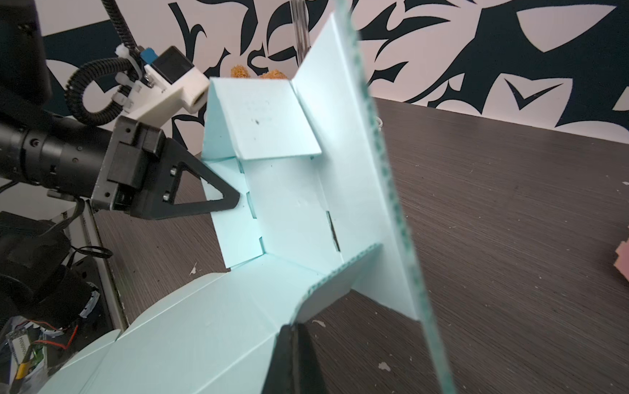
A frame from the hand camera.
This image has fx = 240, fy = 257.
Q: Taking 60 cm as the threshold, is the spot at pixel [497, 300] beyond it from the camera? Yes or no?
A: No
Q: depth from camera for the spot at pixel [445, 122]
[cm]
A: 55.7
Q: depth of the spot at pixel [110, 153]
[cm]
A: 15.9
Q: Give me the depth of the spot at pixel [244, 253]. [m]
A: 0.238
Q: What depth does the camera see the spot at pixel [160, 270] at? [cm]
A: 36.1
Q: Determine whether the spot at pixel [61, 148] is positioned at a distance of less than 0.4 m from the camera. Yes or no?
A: Yes
